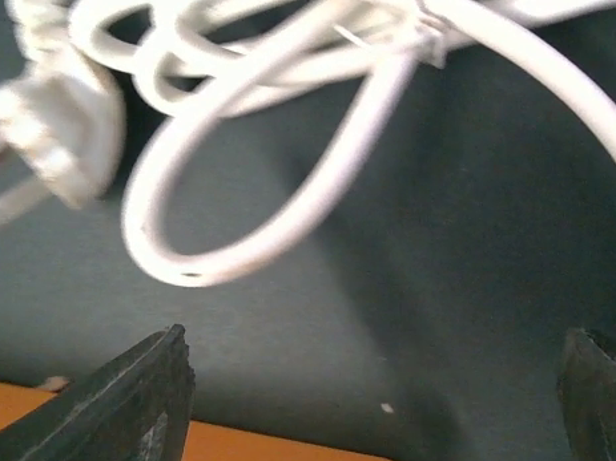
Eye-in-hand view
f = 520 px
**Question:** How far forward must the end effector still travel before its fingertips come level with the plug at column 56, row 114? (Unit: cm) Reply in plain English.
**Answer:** The forward offset of the plug at column 56, row 114 from the gripper's fingertips along the approach axis is 4.3 cm.

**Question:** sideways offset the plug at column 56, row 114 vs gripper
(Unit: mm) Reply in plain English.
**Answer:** To line the gripper up with the plug at column 56, row 114, it needs to move 75 mm left.

